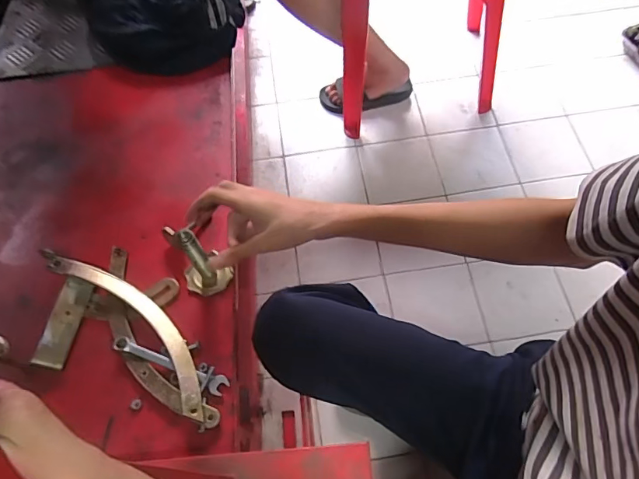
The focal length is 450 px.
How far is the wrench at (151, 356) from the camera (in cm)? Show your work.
Opposite edges: (115, 340), (228, 386)
Actual size across the line of sight ≈ 13.2 cm
Size in pixels = √((228 - 115)² + (386 - 340)²) = 122 px
Distance = focal length × actual size / size in pixels = 450 × 13.2 / 122 = 48.7 cm
